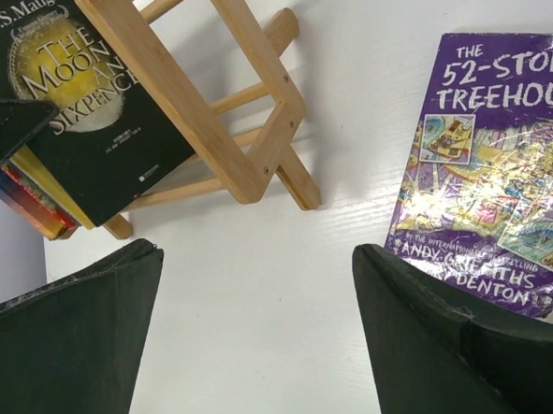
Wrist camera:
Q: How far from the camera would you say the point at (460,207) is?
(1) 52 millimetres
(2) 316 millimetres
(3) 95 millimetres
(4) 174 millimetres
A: 2
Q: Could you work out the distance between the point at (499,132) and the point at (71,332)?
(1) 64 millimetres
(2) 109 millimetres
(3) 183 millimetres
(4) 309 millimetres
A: 4
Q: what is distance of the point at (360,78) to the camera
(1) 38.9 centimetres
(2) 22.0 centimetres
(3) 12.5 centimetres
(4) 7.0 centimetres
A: 1
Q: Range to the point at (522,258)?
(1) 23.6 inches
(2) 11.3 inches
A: 2
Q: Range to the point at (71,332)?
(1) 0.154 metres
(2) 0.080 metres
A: 2
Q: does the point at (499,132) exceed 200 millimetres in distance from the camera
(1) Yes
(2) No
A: 1
